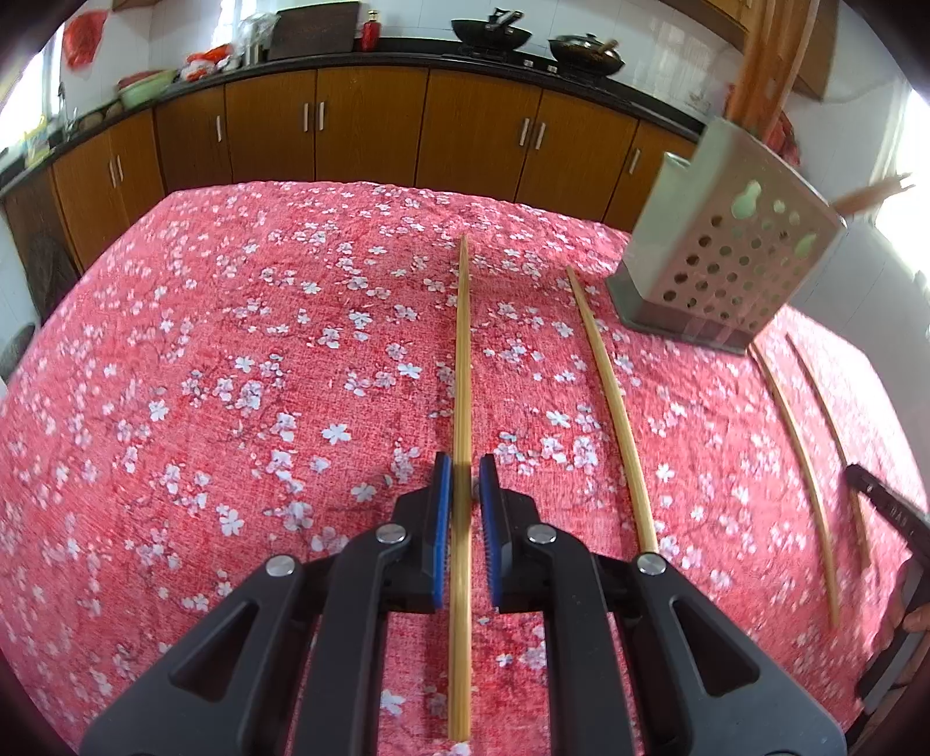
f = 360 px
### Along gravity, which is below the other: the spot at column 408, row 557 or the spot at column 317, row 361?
The spot at column 317, row 361

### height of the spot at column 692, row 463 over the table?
0 centimeters

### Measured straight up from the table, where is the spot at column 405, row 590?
4 centimeters

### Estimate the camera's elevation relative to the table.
12 centimeters

